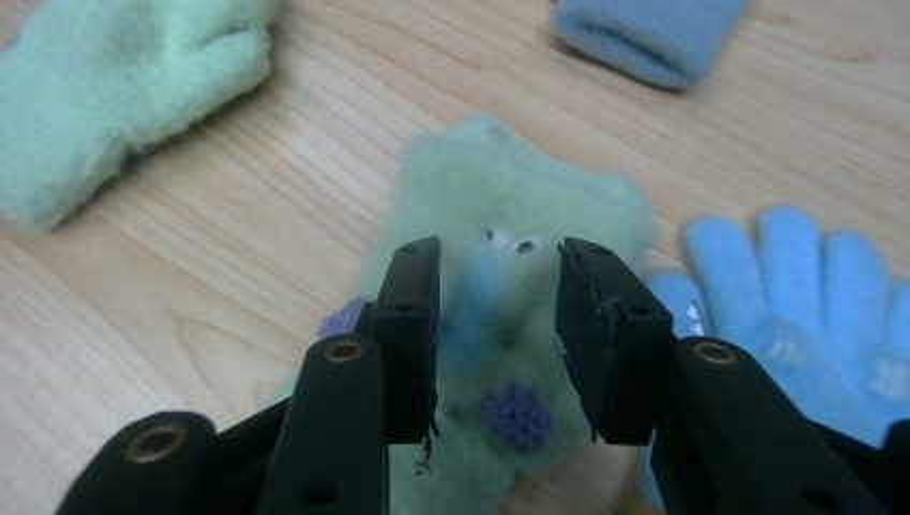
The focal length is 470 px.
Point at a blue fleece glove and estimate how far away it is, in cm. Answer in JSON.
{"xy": [655, 37], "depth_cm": 15.4}
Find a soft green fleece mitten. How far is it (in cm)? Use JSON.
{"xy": [121, 67], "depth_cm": 13.9}
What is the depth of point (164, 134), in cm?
14.0
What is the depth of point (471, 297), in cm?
9.7
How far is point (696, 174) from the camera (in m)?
0.15
